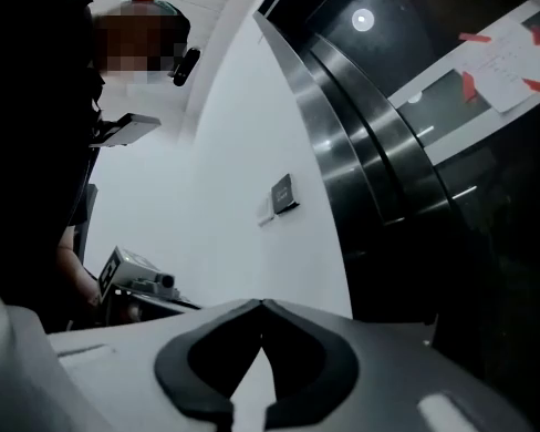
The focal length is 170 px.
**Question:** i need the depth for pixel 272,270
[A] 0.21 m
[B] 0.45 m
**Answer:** [B] 0.45 m

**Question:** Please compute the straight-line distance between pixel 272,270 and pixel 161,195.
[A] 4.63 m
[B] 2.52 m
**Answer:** [B] 2.52 m

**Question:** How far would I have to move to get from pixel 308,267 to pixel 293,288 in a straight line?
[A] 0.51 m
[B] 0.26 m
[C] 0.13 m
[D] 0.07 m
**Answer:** [D] 0.07 m

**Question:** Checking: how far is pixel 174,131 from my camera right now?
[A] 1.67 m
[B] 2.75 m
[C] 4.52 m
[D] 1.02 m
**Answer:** [B] 2.75 m

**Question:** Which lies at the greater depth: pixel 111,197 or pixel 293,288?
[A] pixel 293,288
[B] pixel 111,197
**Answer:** [B] pixel 111,197

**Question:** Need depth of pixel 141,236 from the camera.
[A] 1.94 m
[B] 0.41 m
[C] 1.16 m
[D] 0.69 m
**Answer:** [A] 1.94 m

